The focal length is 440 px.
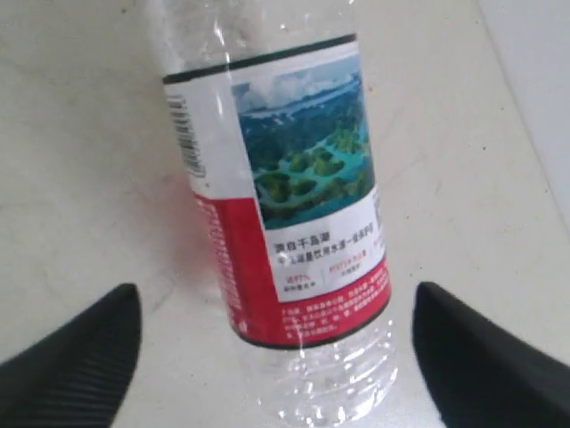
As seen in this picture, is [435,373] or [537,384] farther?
[435,373]

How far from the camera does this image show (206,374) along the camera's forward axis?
19.2 centimetres

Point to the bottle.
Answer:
(285,197)

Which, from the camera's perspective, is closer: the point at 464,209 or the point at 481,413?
the point at 481,413

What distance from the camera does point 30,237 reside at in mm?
152

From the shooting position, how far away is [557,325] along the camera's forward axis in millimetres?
325

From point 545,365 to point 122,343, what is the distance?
0.08 metres

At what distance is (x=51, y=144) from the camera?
15.1 cm

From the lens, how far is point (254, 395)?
0.676 feet

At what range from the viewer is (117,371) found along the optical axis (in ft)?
0.28

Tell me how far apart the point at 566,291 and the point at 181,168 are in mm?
301

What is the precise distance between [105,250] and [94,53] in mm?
70

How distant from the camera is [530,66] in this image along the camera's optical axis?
259 millimetres

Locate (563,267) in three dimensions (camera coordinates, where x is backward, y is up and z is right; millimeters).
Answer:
(-317, -51, 200)

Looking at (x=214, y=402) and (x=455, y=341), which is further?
(x=214, y=402)

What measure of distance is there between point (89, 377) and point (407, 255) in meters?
0.20

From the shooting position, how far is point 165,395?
185 mm

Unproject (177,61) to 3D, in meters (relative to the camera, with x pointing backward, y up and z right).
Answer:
(-0.167, 0.051, -0.040)
